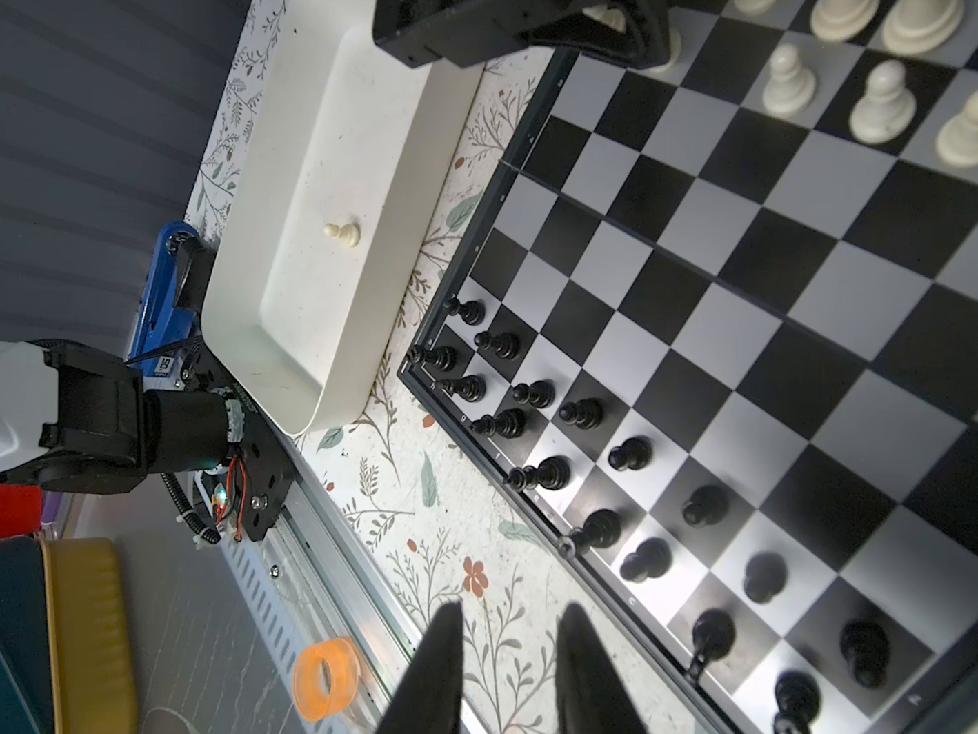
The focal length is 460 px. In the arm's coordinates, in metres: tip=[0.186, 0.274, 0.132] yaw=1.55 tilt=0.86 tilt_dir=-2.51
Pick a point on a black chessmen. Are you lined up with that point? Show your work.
Black chessmen: at (628, 457)
Where the gripper would land, going straight down: (648, 552)
Offset right in the picture: about -0.006 m
Offset up in the picture: about 0.031 m
Picture right, in the arm's axes = (cos(yaw), sin(yaw)) = (cos(1.55), sin(1.55)) = (0.021, 1.000)
Picture up, in the arm's axes = (-sin(yaw), cos(yaw)) = (-1.000, 0.021)
Move = offset right * picture right + offset up * picture up = -0.006 * (0.021, 1.000) + 0.031 * (-1.000, 0.021) = (-0.031, -0.005) m
Goal = tip + move = (0.186, 0.274) + (-0.031, -0.005) = (0.155, 0.269) m
Length of the move = sqrt((-0.031)^2 + (-0.005)^2) = 0.031 m
Lined up (within 0.02 m)? 0.031 >= 0.02, so no
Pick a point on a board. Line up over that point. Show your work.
Board: at (886, 345)
Where the gripper would land, going straight down: (648, 552)
Offset right in the picture: about 0.075 m
Offset up in the picture: about 0.063 m
Picture right, in the arm's axes = (cos(yaw), sin(yaw)) = (cos(1.55), sin(1.55)) = (0.021, 1.000)
Picture up, in the arm's axes = (-sin(yaw), cos(yaw)) = (-1.000, 0.021)
Move = offset right * picture right + offset up * picture up = 0.075 * (0.021, 1.000) + 0.063 * (-1.000, 0.021) = (-0.061, 0.076) m
Goal = tip + move = (0.186, 0.274) + (-0.061, 0.076) = (0.125, 0.350) m
Length of the move = sqrt((-0.061)^2 + 0.076^2) = 0.097 m
Lined up before the move (within 0.02 m)? 0.097 >= 0.02, so no
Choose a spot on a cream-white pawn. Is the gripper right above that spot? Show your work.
Cream-white pawn: at (973, 138)
Where the gripper would land, going straight down: (648, 552)
Offset right in the picture: about 0.099 m
Offset up in the picture: about 0.113 m
Picture right, in the arm's axes = (cos(yaw), sin(yaw)) = (cos(1.55), sin(1.55)) = (0.021, 1.000)
Picture up, in the arm's axes = (-sin(yaw), cos(yaw)) = (-1.000, 0.021)
Move = offset right * picture right + offset up * picture up = 0.099 * (0.021, 1.000) + 0.113 * (-1.000, 0.021) = (-0.111, 0.101) m
Goal = tip + move = (0.186, 0.274) + (-0.111, 0.101) = (0.075, 0.375) m
Length of the move = sqrt((-0.111)^2 + 0.101^2) = 0.150 m
Lined up (within 0.02 m)? 0.150 >= 0.02, so no
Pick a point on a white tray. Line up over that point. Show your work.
White tray: at (357, 129)
Where the gripper would land, going straight down: (648, 552)
Offset right in the picture: about -0.211 m
Offset up in the picture: about 0.254 m
Picture right, in the arm's axes = (cos(yaw), sin(yaw)) = (cos(1.55), sin(1.55)) = (0.021, 1.000)
Picture up, in the arm's axes = (-sin(yaw), cos(yaw)) = (-1.000, 0.021)
Move = offset right * picture right + offset up * picture up = -0.211 * (0.021, 1.000) + 0.254 * (-1.000, 0.021) = (-0.258, -0.206) m
Goal = tip + move = (0.186, 0.274) + (-0.258, -0.206) = (-0.072, 0.068) m
Length of the move = sqrt((-0.258)^2 + (-0.206)^2) = 0.330 m
Lined up before the move (within 0.02 m)? 0.330 >= 0.02, so no
